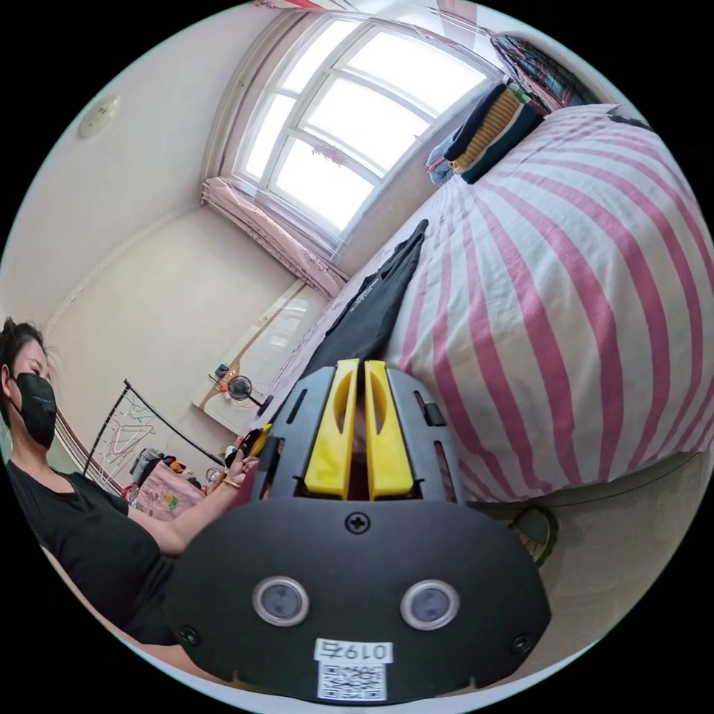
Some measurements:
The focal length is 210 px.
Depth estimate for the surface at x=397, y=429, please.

0.077 m

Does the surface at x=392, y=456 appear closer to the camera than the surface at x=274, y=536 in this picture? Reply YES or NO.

NO

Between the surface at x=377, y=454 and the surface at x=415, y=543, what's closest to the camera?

the surface at x=415, y=543

